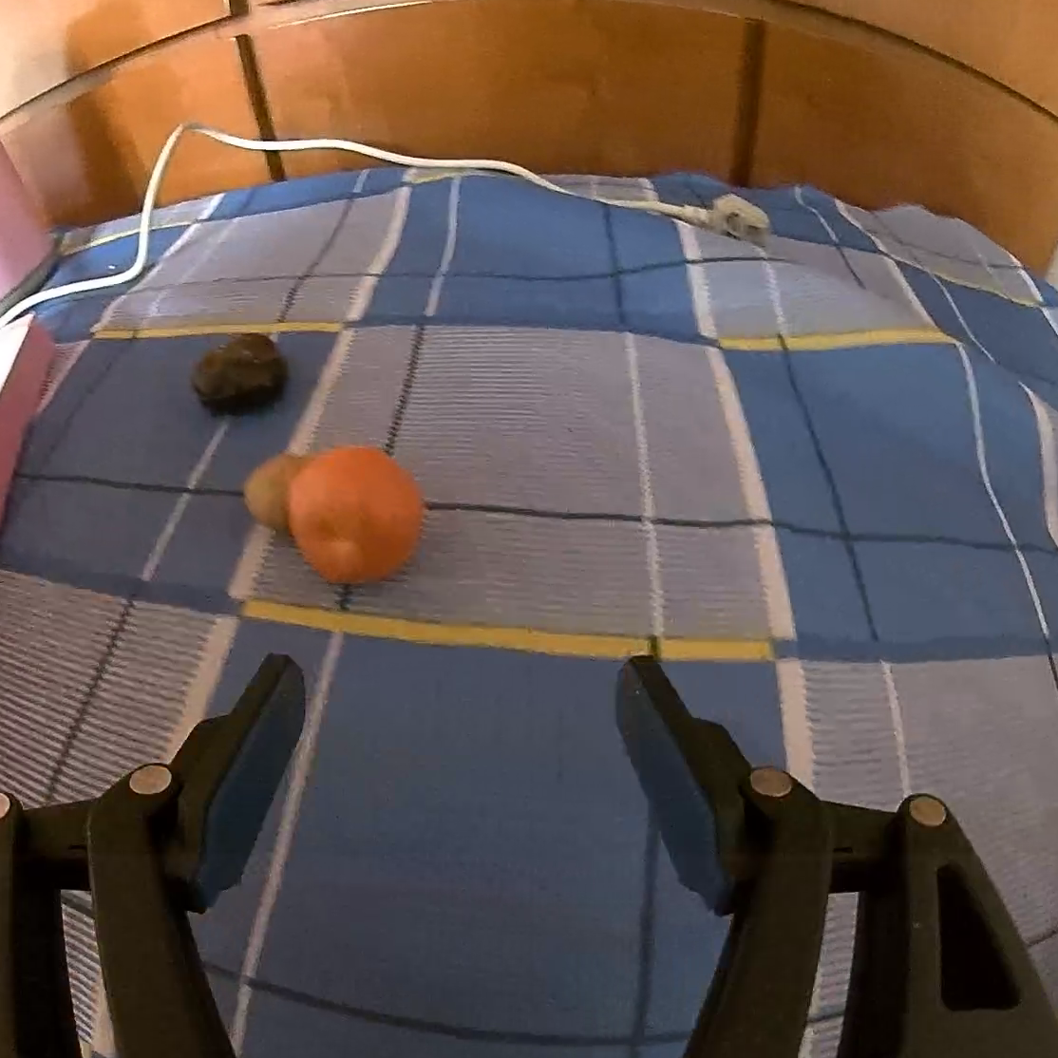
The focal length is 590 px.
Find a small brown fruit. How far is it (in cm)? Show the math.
Position in the image: (273, 492)
Endpoints: (262, 526), (281, 453)
Span in the image = √((281 − 262)² + (526 − 453)²) = 75 px
True span ≈ 2.5 cm
Depth = focal length × true span ÷ span in the image = 590 × 2.5 ÷ 75 = 19.7 cm
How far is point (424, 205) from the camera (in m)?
0.34
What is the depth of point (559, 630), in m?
0.17
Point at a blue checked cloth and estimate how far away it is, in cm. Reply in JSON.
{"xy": [756, 508], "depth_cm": 18.7}
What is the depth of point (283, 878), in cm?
12.1
